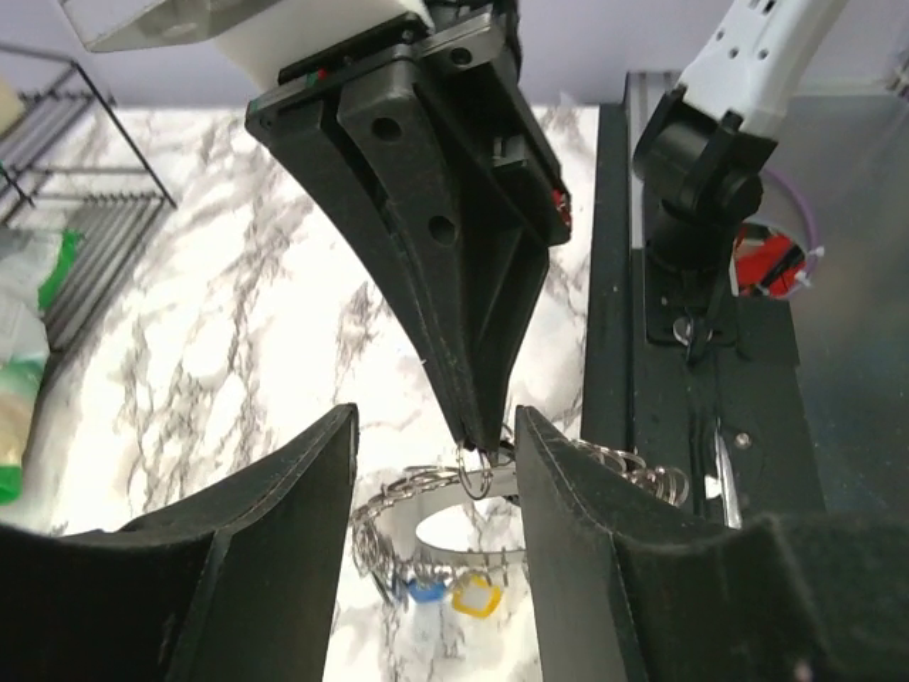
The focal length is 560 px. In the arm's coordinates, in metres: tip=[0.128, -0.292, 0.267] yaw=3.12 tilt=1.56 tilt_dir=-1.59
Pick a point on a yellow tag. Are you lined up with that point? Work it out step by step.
Yellow tag: at (480, 600)
Where the gripper would land if lowered vertically: (500, 631)
Error right in the picture ≈ -0.010 m
Error up in the picture ≈ 0.016 m
Picture right, in the arm's axes = (cos(yaw), sin(yaw)) = (cos(3.12), sin(3.12)) = (-1.000, 0.022)
Picture up, in the arm's axes = (-sin(yaw), cos(yaw)) = (-0.022, -1.000)
Move = error right * picture right + error up * picture up = -0.010 * (-1.000, 0.022) + 0.016 * (-0.022, -1.000) = (0.010, -0.016) m
New position = tip + move = (0.128, -0.292) + (0.010, -0.016) = (0.138, -0.308) m
Length of the move = sqrt(0.010^2 + (-0.016)^2) = 0.019 m
Lined up (within 0.02 m)? 0.019 < 0.02, so yes
